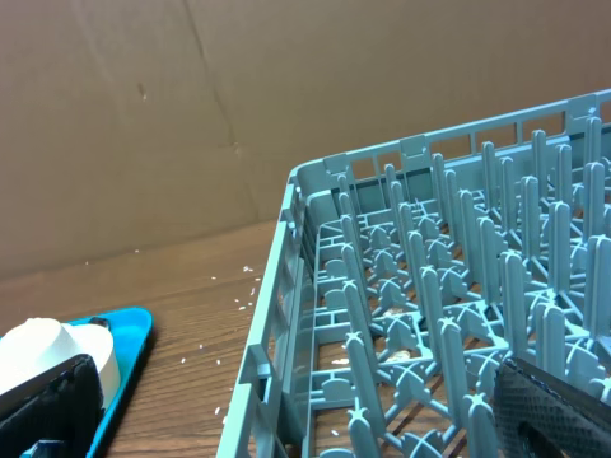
**Question:** The teal tray seen at 130,319 — how far ahead of the fingertips along the approach axis?
**Answer:** 12.3 in.

**Question:** How far must the arm move sideways so the gripper is aligned with the teal tray seen at 130,319?
**Answer:** Left: 7.5 in.

